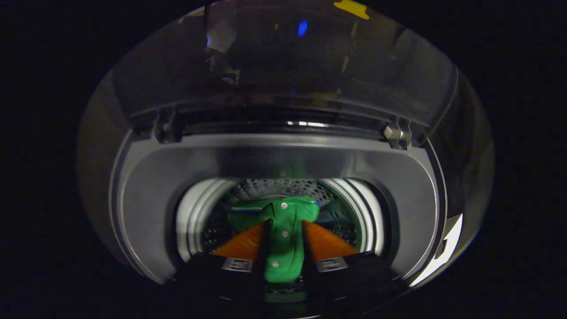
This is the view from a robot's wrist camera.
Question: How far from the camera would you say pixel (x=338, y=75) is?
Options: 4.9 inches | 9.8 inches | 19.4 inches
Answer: 4.9 inches

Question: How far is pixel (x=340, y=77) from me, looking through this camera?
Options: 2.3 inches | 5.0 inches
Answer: 5.0 inches

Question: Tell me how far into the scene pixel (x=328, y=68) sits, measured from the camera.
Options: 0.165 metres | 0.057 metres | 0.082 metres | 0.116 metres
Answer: 0.116 metres

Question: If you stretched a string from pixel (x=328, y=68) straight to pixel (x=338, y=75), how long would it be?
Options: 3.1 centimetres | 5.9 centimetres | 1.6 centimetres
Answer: 1.6 centimetres

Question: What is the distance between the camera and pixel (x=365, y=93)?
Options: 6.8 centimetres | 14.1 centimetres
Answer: 14.1 centimetres

